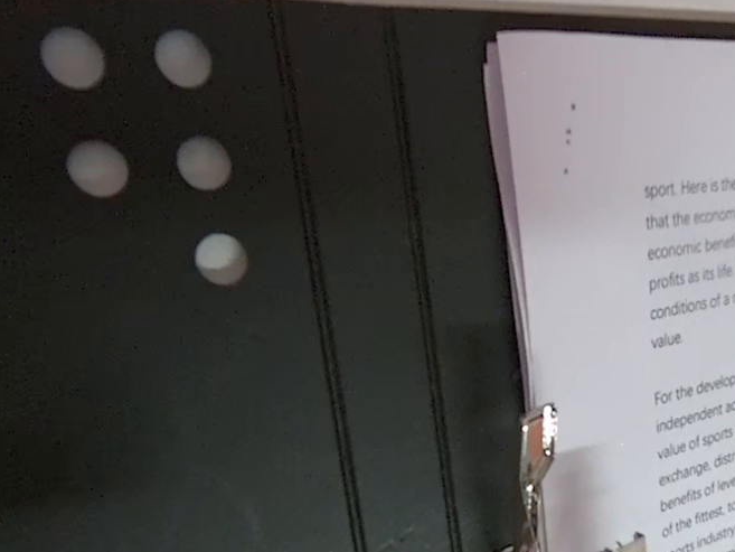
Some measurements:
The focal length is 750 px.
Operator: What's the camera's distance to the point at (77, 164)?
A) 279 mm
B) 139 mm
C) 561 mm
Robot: B
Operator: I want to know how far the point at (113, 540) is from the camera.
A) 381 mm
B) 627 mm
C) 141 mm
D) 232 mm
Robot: C
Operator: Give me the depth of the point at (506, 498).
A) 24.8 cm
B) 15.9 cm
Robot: B
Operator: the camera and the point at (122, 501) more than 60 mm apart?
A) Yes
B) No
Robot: A
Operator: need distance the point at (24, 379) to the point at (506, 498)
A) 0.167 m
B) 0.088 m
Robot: B
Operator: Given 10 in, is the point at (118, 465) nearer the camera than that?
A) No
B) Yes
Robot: B
